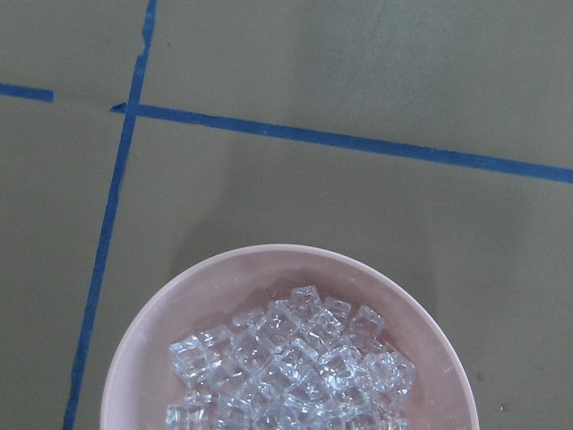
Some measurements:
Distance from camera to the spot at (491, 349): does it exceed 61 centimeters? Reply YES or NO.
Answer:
NO
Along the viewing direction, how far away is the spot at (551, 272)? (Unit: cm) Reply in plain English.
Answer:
Close to 29.7 centimeters.
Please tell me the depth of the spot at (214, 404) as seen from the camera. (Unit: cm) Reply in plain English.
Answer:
Approximately 27.5 centimeters.
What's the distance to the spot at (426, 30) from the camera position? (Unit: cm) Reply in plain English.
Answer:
31.7 centimeters from the camera.
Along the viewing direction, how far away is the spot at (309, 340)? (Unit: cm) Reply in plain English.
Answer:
Approximately 27.4 centimeters.
